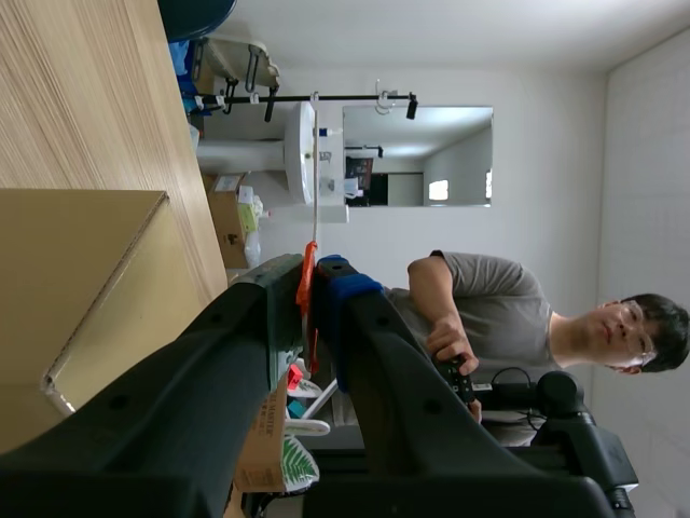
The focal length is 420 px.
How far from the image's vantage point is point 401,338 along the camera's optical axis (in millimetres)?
84

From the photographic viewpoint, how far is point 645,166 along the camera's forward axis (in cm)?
211.5

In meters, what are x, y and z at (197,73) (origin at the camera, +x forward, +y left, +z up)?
(1.850, 0.679, 0.808)

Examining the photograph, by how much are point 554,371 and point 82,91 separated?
3.407 feet

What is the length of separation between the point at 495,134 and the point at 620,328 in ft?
5.747

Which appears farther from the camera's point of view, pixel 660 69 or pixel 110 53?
pixel 660 69

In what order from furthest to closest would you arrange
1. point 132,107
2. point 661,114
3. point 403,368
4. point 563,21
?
1. point 661,114
2. point 563,21
3. point 132,107
4. point 403,368

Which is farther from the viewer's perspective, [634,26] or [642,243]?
[642,243]

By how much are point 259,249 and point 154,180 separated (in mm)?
1984

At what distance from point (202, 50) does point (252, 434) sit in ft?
5.580

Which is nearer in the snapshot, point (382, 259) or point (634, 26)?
point (634, 26)

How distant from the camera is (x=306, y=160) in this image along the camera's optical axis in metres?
2.277

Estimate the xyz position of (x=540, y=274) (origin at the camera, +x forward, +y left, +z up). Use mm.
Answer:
(2534, -1143, -109)

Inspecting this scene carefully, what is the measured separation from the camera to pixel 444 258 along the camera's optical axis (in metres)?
0.987

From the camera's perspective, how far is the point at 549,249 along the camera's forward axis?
2.512 m

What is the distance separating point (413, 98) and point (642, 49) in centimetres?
133.5

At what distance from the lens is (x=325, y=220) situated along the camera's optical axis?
7.476 ft

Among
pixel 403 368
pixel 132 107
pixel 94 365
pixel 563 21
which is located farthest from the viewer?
pixel 563 21

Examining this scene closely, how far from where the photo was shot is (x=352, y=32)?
193.0 cm

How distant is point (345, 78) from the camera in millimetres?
2400

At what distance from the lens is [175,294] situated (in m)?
0.190

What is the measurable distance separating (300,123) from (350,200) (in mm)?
661

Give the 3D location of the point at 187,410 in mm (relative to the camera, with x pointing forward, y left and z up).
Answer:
(67, 26, -25)
